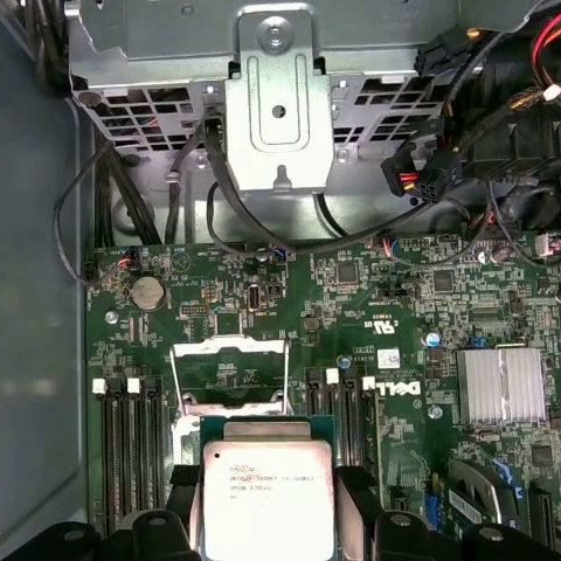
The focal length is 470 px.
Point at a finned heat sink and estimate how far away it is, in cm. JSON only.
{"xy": [500, 383], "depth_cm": 26.6}
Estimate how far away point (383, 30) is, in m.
0.21
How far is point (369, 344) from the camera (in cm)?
28.1
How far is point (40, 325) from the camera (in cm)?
23.4
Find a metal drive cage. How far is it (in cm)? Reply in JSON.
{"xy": [279, 105], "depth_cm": 21.0}
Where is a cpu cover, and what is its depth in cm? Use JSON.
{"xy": [230, 343], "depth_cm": 28.4}
